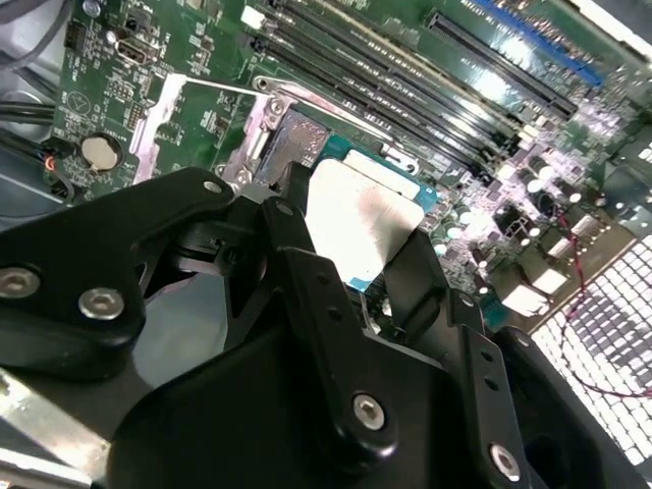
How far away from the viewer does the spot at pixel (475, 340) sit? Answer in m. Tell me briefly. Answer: Estimated at 0.10m.
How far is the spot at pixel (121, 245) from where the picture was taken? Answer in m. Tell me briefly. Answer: I'd estimate 0.08m.
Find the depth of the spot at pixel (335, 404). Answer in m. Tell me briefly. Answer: Depth: 0.06m.
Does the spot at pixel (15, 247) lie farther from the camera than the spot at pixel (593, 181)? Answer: No.
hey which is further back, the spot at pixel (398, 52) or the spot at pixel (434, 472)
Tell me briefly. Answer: the spot at pixel (398, 52)
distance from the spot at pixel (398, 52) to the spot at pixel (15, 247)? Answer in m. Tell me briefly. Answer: I get 0.19m.
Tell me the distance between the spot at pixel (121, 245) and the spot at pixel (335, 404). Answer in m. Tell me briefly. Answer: Looks like 0.05m.
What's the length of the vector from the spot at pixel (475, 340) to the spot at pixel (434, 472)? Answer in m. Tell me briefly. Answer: Roughly 0.04m.
